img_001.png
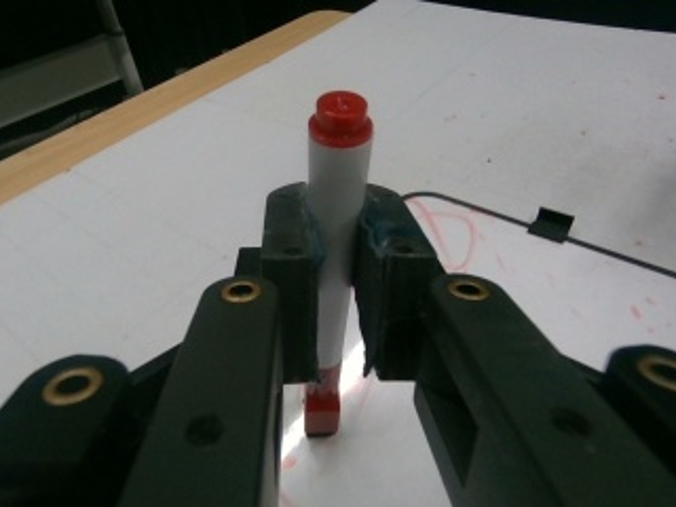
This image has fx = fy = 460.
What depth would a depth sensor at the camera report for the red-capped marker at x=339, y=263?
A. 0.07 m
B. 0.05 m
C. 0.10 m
C
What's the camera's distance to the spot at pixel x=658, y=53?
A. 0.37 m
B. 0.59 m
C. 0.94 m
A
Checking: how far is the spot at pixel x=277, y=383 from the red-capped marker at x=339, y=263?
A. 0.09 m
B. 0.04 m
B
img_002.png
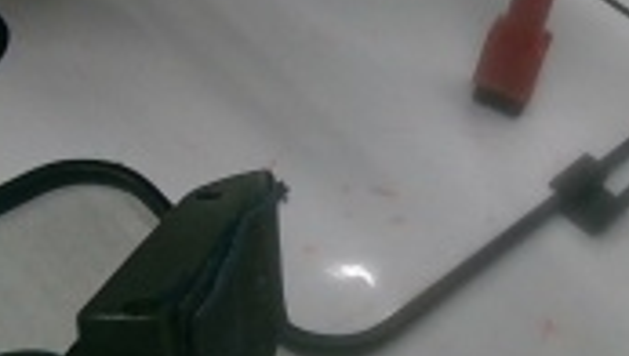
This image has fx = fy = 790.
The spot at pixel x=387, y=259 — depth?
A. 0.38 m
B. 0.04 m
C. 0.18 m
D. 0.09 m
C
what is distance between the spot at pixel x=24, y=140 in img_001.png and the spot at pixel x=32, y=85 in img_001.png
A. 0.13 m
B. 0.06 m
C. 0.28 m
C
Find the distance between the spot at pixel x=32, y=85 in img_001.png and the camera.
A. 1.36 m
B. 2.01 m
A
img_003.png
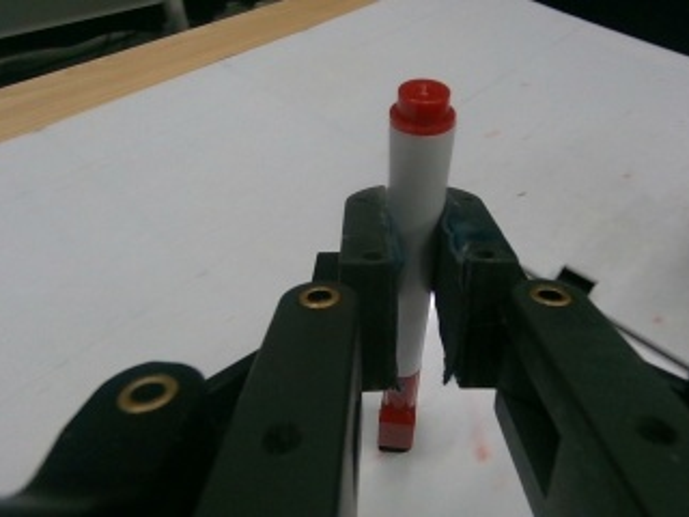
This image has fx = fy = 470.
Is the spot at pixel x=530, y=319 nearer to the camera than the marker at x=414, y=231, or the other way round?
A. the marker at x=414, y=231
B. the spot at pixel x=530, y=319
B
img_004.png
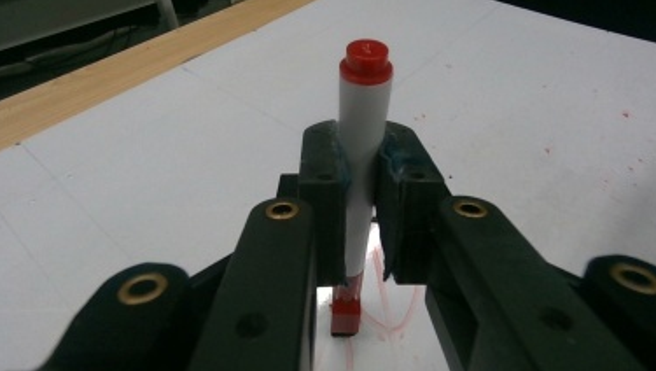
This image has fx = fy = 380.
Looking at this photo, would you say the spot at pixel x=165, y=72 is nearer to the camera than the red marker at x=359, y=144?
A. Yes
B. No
B
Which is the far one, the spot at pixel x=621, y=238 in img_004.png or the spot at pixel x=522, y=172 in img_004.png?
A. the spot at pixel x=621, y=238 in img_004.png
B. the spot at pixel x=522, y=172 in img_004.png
B
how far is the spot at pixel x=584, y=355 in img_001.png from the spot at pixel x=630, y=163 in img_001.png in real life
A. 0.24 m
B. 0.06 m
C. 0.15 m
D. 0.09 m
C
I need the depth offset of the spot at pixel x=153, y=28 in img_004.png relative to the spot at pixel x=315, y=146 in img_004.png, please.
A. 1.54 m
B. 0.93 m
A
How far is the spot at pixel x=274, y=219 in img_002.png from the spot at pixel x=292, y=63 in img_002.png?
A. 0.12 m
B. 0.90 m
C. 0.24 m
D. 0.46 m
A
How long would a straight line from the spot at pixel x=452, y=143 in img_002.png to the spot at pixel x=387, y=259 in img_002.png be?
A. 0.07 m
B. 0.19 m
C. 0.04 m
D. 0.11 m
C
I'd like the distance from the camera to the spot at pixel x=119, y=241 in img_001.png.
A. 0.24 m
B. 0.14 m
A
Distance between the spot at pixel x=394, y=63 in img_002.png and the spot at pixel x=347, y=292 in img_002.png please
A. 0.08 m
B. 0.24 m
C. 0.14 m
A
